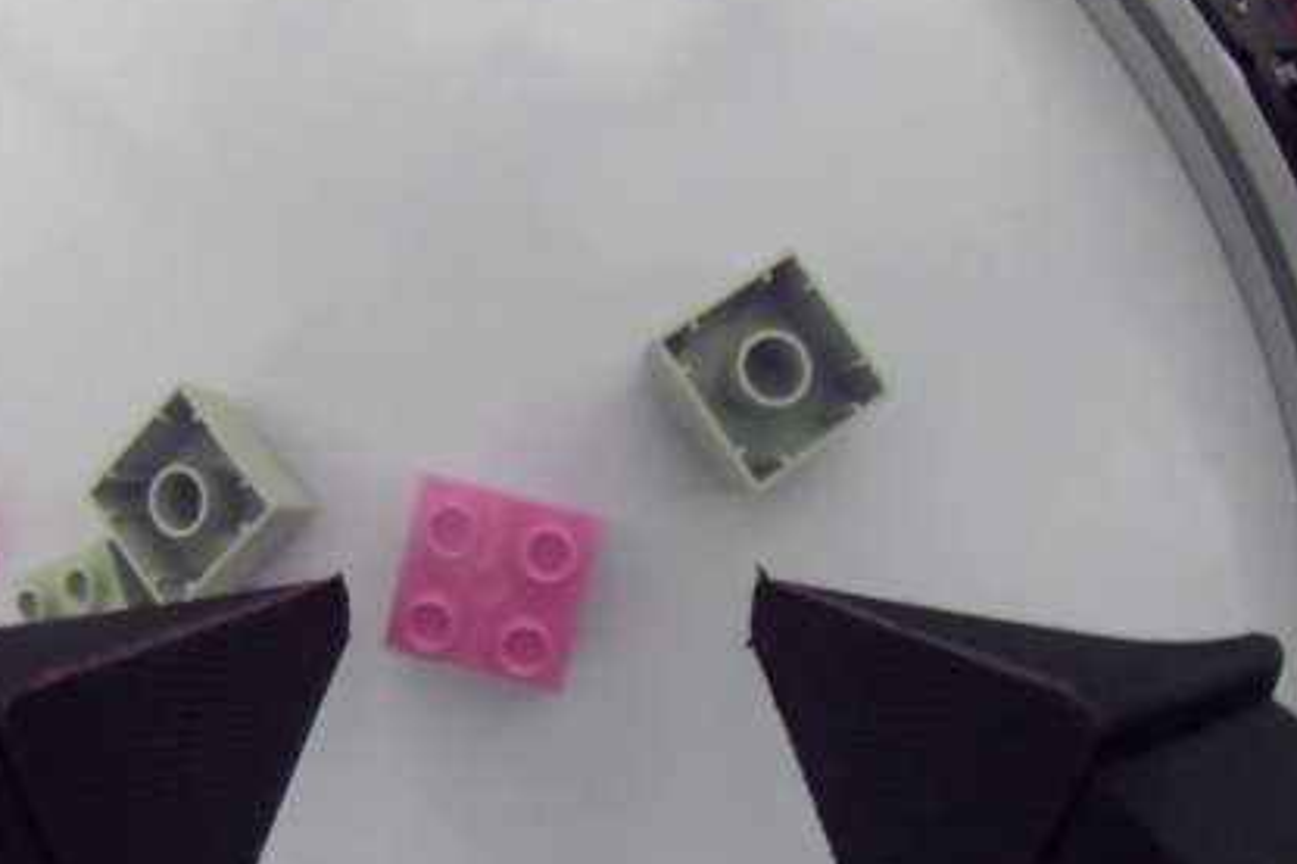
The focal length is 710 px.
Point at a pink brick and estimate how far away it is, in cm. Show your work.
Position in the image: (497, 547)
Opposite edges: (404, 561), (580, 605)
Span in pixels = sqrt((580 - 404)**2 + (605 - 561)**2) = 181 px
True span ~ 3.0 cm
Depth = focal length * true span / span in pixels = 710 * 3.0 / 181 = 11.8 cm
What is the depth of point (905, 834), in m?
0.061
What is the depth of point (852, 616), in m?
0.079
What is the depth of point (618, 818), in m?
0.126
